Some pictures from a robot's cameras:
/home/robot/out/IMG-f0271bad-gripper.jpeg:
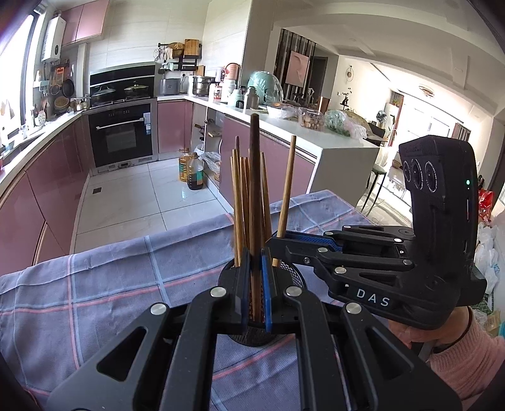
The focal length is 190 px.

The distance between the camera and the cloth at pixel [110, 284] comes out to 22.5 cm.
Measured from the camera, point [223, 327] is 6.6 cm away.
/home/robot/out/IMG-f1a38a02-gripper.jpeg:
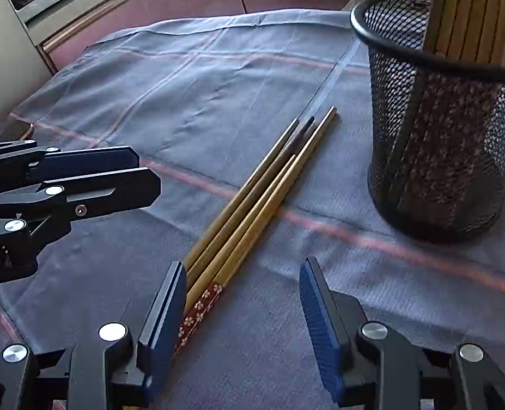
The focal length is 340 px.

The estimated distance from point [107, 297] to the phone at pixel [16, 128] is 32.1 cm.
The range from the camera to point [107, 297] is 17.3 cm.
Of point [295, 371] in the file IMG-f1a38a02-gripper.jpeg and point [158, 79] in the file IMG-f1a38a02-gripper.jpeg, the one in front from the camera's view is point [295, 371] in the file IMG-f1a38a02-gripper.jpeg.
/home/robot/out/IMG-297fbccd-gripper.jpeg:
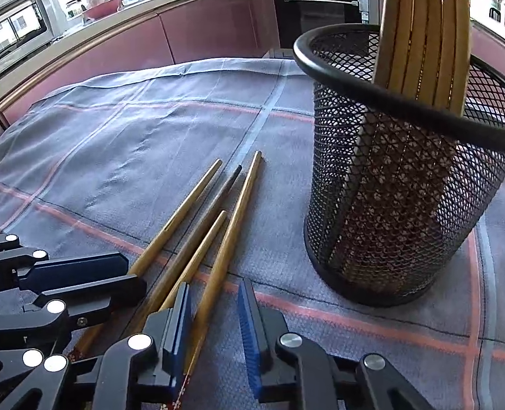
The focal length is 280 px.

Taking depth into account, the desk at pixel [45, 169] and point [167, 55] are 94.4 cm apart.
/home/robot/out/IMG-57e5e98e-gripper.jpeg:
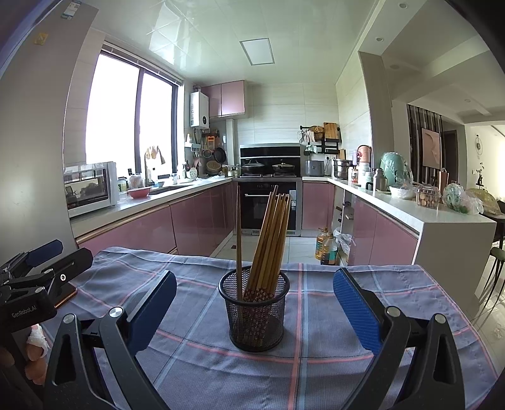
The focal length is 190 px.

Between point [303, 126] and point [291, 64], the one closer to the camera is point [291, 64].
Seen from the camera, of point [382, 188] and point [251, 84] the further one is point [251, 84].
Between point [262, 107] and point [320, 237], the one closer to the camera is point [320, 237].
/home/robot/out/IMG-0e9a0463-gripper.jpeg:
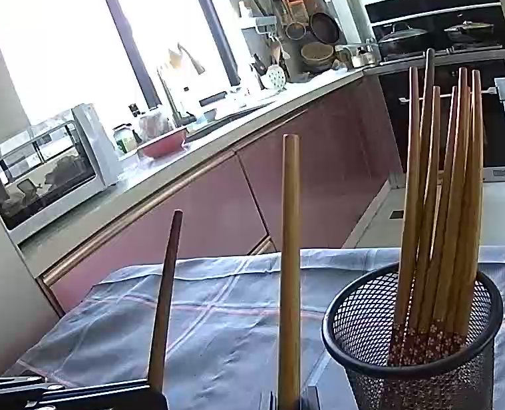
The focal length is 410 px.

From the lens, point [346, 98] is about 211.3 cm away.
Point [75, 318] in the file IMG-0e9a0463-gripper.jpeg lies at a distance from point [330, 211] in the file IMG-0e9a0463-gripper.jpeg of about 137.0 cm.
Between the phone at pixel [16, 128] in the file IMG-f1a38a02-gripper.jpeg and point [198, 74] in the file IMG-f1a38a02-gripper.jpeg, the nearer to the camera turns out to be point [198, 74] in the file IMG-f1a38a02-gripper.jpeg.
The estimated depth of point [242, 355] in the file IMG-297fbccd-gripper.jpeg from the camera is 10.5 cm.
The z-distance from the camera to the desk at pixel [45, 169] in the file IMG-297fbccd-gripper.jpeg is 21.6 cm.
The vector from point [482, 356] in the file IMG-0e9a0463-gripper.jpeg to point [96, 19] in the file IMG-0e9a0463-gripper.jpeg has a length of 200.1 cm.
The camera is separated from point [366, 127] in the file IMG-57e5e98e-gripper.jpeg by 151.2 cm.
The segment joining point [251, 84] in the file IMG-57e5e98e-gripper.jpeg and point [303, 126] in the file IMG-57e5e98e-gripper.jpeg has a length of 106.7 cm.
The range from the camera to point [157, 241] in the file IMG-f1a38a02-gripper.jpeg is 19.0 cm.
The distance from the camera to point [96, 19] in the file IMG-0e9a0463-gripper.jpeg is 169.1 cm.
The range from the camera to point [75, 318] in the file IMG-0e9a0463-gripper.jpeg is 53.4 cm.
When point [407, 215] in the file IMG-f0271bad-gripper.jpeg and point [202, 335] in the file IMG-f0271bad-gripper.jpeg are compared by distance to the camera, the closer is point [202, 335] in the file IMG-f0271bad-gripper.jpeg.
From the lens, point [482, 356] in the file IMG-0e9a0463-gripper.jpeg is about 14.4 cm away.
